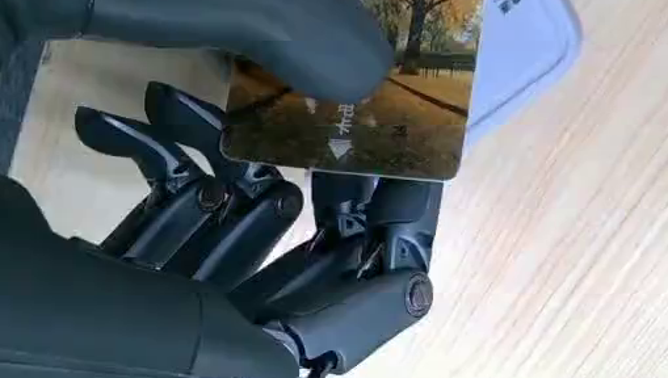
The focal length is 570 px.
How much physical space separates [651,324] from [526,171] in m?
0.116

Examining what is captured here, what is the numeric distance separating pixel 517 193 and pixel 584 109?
3.8 cm

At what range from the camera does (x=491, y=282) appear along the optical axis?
0.223m

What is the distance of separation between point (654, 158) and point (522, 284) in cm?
7.1

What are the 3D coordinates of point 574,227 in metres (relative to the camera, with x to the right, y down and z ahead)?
(0.095, 0.015, 0.219)

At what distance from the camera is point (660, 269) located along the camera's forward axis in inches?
9.38

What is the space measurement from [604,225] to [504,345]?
66mm

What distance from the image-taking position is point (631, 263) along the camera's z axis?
0.765 feet

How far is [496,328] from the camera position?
0.235 m

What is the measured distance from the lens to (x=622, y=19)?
0.183 metres

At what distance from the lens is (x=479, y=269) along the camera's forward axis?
0.219 meters

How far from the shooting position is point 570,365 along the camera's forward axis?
255 mm

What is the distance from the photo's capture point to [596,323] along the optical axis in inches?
9.68

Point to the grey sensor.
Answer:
[530,34]

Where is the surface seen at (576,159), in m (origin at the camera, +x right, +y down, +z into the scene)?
(0.090, -0.011, 0.205)
